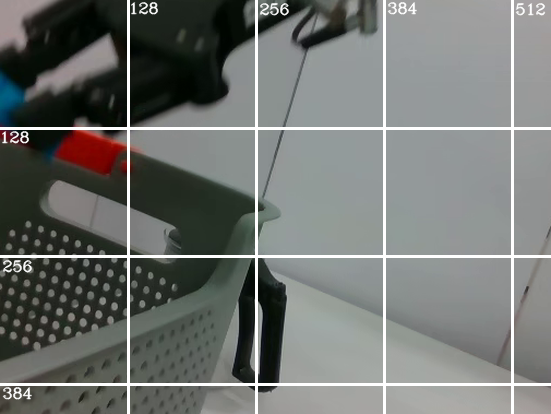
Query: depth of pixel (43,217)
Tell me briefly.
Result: Its depth is about 466 millimetres.
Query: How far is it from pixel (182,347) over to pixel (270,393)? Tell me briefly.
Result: That's roughly 296 millimetres.
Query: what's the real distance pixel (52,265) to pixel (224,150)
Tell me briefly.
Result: Just about 462 millimetres.
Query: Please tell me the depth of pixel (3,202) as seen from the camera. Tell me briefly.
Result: Depth: 469 millimetres.
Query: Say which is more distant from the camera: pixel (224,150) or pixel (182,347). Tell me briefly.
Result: Pixel (224,150) is farther.
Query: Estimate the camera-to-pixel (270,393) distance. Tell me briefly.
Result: About 598 millimetres.
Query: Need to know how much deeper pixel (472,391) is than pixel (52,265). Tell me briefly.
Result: Close to 290 millimetres.
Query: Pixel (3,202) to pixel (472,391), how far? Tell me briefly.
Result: Just about 548 millimetres.
